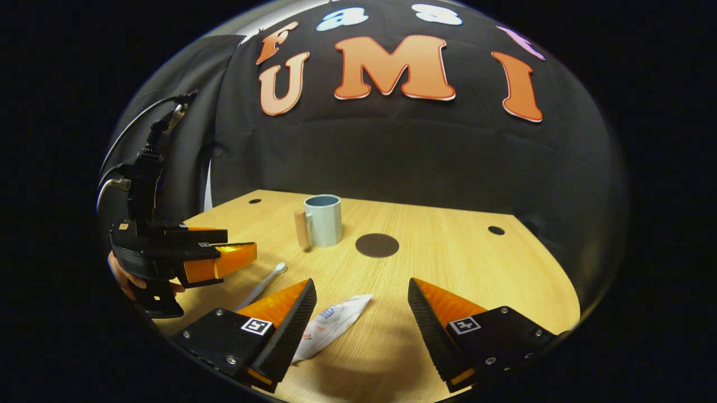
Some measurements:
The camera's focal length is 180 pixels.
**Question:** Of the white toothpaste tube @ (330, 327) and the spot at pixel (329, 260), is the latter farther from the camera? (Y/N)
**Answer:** Y

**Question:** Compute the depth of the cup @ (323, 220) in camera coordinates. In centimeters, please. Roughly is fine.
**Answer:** 34

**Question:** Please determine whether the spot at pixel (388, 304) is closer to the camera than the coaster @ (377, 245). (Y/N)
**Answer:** Y

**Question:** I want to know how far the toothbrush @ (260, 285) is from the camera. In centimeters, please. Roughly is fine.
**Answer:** 23

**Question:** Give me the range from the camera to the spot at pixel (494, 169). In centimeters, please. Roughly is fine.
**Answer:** 41

